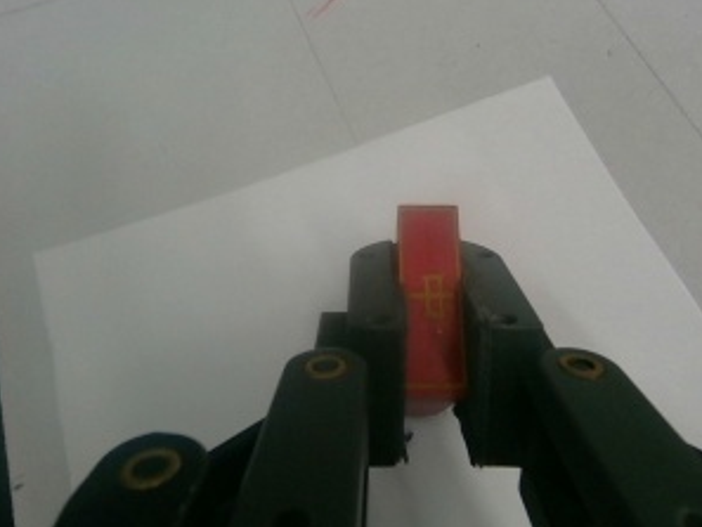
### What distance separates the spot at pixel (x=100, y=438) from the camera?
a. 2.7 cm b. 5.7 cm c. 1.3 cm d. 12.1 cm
d

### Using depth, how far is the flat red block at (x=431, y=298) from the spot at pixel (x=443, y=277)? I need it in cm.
0.5 cm

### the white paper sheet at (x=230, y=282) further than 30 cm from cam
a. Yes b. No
b

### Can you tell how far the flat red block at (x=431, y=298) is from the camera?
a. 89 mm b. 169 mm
a

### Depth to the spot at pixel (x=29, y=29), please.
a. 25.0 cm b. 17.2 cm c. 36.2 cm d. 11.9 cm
b

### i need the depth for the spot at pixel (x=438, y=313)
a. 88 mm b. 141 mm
a

